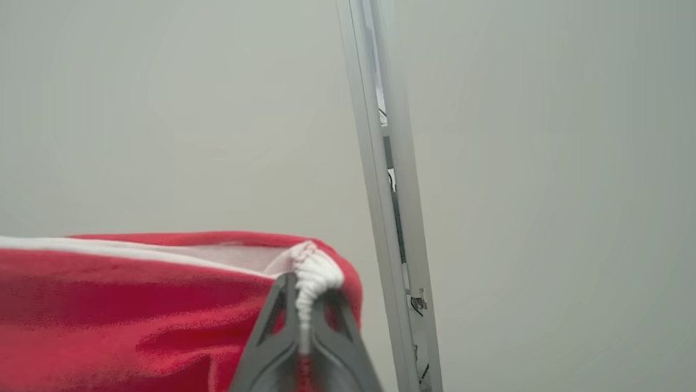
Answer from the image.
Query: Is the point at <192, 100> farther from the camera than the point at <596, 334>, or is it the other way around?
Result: the point at <192, 100>
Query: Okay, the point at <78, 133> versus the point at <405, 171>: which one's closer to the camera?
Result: the point at <405, 171>
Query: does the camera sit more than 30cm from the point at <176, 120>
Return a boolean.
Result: true
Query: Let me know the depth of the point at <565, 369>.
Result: 58.7cm
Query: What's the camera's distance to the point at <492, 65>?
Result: 60.4cm
